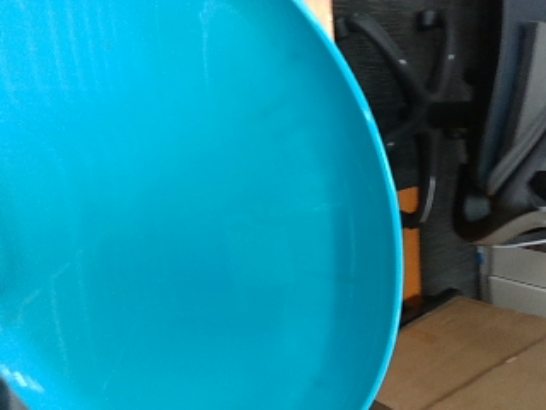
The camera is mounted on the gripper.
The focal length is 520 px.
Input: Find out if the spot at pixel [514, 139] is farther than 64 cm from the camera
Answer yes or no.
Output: yes
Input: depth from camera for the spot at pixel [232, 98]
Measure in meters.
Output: The camera is 0.136 m from the spot at pixel [232, 98].
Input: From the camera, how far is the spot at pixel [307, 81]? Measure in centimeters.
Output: That's 12.2 cm.
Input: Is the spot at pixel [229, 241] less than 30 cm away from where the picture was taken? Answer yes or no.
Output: yes
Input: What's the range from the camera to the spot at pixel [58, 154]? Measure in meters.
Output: The camera is 0.165 m from the spot at pixel [58, 154].
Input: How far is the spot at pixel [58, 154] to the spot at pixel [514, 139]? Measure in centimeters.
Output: 105.0 cm
